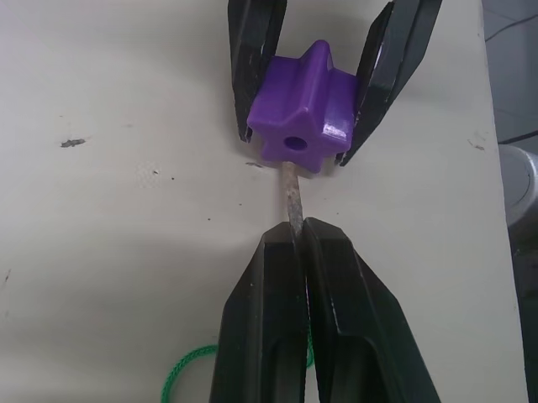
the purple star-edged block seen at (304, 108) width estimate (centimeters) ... 3.0
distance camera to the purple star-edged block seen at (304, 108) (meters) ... 0.091
